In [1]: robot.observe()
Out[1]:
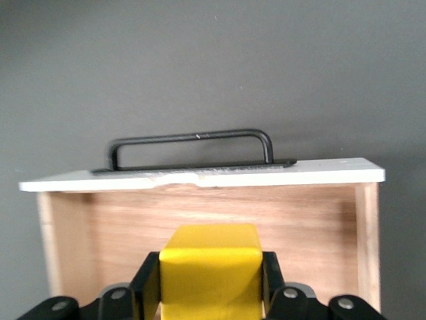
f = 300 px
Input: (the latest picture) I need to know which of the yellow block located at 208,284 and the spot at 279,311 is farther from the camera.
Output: The yellow block located at 208,284.
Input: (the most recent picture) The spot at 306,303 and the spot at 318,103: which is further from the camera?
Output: The spot at 318,103 is more distant.
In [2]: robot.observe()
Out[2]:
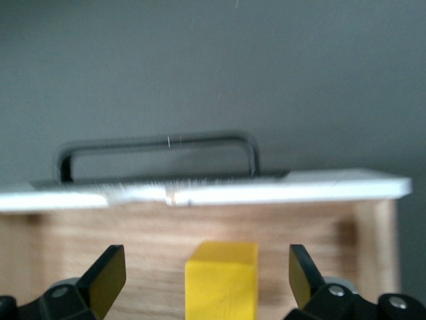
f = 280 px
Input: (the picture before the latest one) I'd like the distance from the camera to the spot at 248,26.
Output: Depth: 0.383 meters.
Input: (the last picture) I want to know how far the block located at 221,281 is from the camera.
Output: Looks like 0.165 meters.
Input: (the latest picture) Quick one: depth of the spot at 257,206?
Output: Approximately 0.232 meters.
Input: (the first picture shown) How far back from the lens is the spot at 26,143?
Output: Looks like 0.502 meters.
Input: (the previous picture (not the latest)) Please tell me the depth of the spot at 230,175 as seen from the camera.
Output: The depth is 0.237 meters.
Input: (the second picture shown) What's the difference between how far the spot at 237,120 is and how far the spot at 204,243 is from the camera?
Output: Depth difference is 0.115 meters.
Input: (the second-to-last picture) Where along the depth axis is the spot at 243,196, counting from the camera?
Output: Depth: 0.304 meters.
